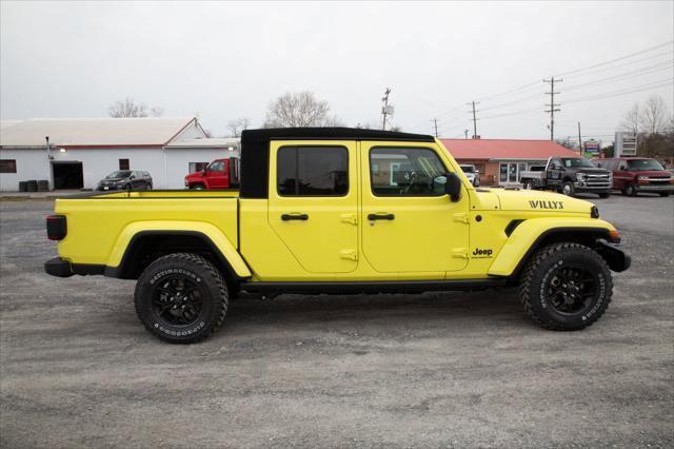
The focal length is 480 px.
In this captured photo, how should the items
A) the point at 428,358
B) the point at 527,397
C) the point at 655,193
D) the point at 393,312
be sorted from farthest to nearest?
the point at 655,193
the point at 393,312
the point at 428,358
the point at 527,397

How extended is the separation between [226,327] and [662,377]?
12.7ft

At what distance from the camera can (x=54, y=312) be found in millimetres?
5566

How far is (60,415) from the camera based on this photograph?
3271 mm

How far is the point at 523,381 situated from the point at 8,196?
111ft

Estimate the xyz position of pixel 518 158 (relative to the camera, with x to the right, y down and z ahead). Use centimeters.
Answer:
(1757, -637, 4616)

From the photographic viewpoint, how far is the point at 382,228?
455cm

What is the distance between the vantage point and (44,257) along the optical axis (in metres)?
8.80

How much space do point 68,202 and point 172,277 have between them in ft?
4.09

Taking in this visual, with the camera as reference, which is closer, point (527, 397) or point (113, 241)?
point (527, 397)

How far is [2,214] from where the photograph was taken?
1728cm

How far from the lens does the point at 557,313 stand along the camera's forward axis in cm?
462

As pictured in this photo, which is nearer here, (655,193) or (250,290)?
(250,290)

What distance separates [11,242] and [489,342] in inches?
414

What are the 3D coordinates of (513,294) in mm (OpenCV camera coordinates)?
(2214, 879, 5988)

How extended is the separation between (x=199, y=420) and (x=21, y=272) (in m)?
6.08

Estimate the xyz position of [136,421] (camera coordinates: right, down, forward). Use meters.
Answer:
(-1.34, 1.31, 3.19)

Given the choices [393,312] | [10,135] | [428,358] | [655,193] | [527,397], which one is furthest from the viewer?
[10,135]

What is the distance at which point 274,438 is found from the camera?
116 inches

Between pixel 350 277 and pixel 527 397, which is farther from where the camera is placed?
pixel 350 277

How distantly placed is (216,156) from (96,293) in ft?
100

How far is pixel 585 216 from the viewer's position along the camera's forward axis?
4.81 metres

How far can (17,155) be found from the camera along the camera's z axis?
36.1 meters
